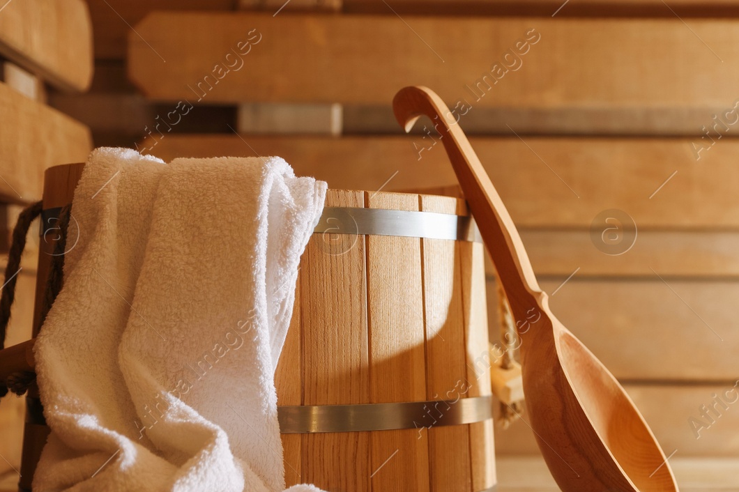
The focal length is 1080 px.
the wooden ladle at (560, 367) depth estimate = 24.7 inches
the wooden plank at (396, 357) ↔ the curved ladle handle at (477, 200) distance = 4.6 inches
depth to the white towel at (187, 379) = 23.1 inches
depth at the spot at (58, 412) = 22.3 inches
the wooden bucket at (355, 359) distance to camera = 23.9 inches
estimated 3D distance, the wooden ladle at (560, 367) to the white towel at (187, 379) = 8.3 inches
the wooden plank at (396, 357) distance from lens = 24.3 inches
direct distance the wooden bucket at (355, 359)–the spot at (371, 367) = 0.4 inches
